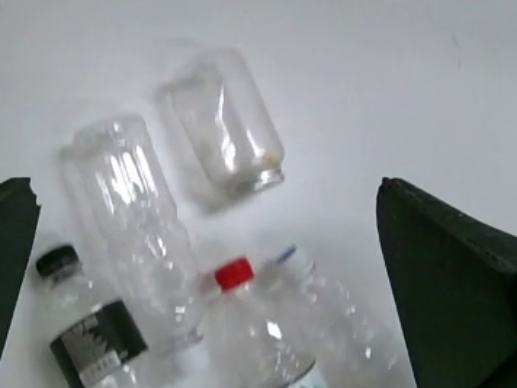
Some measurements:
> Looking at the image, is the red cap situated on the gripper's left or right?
right
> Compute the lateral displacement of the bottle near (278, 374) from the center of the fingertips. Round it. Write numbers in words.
right five centimetres
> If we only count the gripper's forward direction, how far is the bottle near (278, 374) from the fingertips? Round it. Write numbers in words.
five centimetres
